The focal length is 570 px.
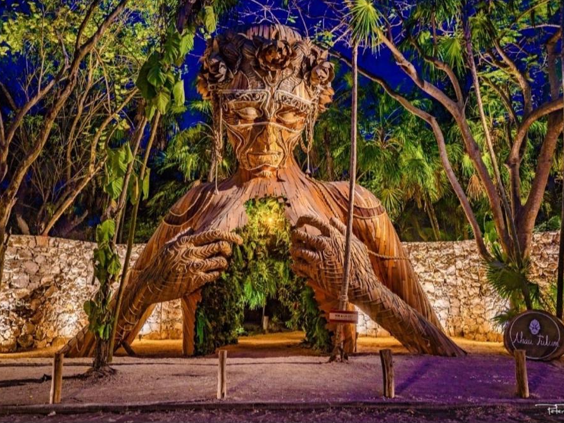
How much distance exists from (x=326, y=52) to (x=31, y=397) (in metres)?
6.05

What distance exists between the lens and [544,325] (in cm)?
792

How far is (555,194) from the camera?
1785 centimetres

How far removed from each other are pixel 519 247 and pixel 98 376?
670 cm

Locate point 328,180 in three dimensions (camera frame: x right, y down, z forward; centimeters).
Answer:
(125, -84, 1517)

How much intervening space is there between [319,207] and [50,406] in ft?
15.5

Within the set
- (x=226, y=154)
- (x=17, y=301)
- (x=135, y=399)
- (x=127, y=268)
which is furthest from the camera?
(x=226, y=154)

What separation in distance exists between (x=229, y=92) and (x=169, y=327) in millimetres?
7092

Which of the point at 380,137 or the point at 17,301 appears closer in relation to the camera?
the point at 17,301

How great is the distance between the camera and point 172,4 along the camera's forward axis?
9608 millimetres

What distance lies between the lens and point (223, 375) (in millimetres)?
5400

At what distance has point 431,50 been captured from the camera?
34.7ft

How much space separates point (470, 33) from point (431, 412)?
742cm

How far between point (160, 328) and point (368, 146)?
253 inches

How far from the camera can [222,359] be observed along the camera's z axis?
5.41m

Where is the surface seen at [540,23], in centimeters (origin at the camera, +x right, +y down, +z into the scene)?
(521, -379, 1132)

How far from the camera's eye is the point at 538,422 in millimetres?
4607

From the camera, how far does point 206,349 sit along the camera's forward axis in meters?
8.25

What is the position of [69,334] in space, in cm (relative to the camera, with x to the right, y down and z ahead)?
(-426, 247, 1154)

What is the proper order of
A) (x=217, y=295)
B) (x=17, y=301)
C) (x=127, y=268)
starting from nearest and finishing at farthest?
1. (x=127, y=268)
2. (x=217, y=295)
3. (x=17, y=301)

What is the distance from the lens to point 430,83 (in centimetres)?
1028

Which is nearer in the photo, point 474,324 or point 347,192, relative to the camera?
point 347,192

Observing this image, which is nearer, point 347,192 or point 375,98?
point 347,192
